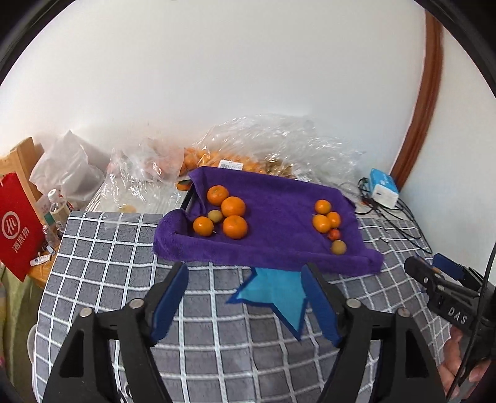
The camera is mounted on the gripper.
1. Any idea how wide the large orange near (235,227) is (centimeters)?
Close to 4.0 centimeters.
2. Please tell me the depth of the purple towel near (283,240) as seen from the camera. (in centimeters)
32.0 centimeters.
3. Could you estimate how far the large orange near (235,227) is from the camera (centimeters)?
Its depth is about 29.6 centimeters.
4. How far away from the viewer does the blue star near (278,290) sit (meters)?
0.256 meters or so.
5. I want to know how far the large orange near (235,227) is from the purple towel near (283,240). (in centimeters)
About 8.7 centimeters.
